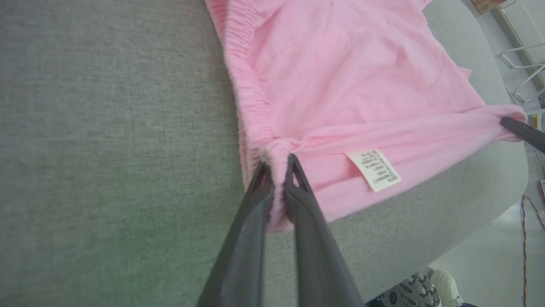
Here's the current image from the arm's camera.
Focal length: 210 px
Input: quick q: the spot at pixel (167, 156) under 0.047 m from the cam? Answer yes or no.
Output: No
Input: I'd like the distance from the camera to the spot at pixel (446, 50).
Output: Approximately 0.286 m
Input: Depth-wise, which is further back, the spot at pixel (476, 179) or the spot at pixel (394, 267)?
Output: The spot at pixel (476, 179)
